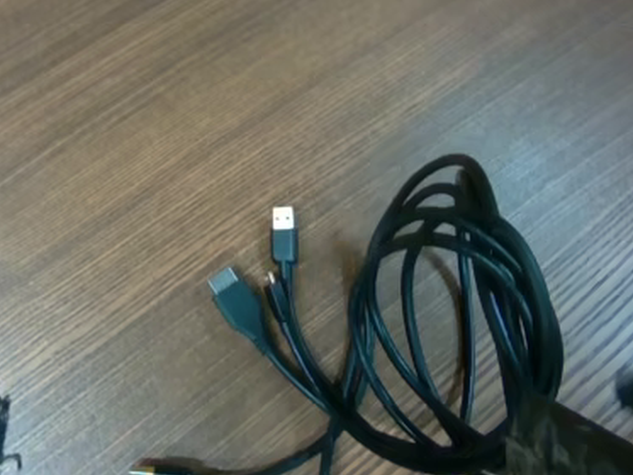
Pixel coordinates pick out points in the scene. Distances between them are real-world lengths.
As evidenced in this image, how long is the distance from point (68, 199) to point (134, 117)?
0.062m

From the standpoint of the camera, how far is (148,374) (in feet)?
0.943

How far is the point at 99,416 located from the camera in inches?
10.95

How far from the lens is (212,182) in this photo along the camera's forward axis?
1.038ft

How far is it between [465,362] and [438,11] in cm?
22.7

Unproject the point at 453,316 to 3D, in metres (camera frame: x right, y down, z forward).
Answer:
(0.078, 0.045, 0.328)

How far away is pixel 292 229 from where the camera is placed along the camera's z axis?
31.1 cm

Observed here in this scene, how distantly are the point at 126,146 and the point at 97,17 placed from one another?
0.088m

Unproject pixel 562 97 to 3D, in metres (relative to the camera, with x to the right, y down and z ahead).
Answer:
(0.160, -0.092, 0.374)

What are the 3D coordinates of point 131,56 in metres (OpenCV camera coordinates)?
(-0.113, -0.110, 0.323)

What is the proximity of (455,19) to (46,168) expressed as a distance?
0.278 m

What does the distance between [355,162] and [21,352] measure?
0.709ft

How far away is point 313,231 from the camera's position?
322mm

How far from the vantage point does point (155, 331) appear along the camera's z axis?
29.3cm

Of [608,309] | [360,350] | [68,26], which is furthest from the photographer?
[608,309]

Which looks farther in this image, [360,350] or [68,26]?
[68,26]

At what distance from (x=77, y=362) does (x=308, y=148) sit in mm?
178

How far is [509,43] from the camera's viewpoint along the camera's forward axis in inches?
14.82

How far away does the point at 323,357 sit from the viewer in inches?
12.12

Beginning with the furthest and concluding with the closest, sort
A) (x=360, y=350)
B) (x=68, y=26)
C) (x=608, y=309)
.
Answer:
(x=608, y=309) > (x=68, y=26) > (x=360, y=350)

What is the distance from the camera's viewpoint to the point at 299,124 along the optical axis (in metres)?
0.335

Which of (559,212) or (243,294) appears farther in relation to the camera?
(559,212)

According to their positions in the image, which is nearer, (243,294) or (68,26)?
(243,294)
